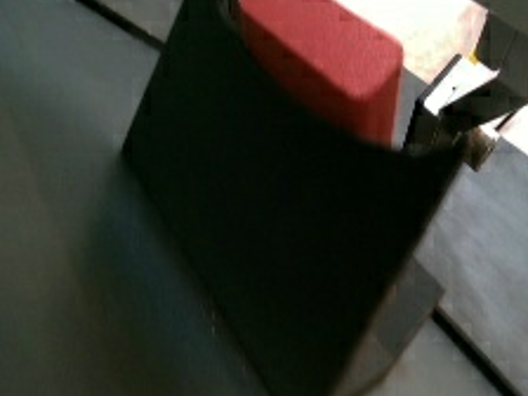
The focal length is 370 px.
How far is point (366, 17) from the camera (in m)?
0.604
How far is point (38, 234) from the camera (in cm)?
9.4
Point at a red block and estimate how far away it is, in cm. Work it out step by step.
Pixel: (340, 67)
Edge pixels: (238, 1), (395, 101)
Apparent span = √((395 - 238)² + (101 - 1)²) = 186 px
Physical span ≈ 6.0 cm
Depth = focal length · physical span / apparent span = 370 · 6.0 / 186 = 11.9 cm
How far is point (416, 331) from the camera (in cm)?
17.1
